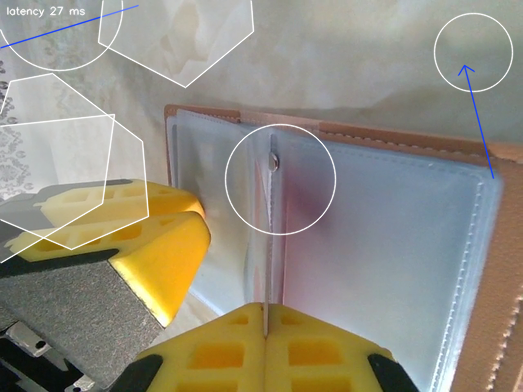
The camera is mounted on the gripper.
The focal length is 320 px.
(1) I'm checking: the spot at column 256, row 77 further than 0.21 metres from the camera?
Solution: No
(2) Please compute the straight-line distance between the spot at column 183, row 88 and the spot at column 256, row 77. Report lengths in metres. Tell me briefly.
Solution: The distance is about 0.057 metres.
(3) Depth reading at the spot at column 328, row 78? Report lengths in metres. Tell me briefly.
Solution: 0.093 metres, roughly.
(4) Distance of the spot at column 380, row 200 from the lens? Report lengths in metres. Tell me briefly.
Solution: Roughly 0.084 metres from the viewpoint.
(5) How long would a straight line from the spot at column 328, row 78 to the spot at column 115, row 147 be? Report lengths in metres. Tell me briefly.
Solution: That's roughly 0.221 metres.
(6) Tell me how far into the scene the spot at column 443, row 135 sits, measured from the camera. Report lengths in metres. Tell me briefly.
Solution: Close to 0.069 metres.
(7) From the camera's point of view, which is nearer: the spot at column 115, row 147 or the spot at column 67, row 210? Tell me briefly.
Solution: It's the spot at column 67, row 210.
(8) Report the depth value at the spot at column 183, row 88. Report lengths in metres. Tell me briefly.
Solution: Roughly 0.159 metres from the viewpoint.
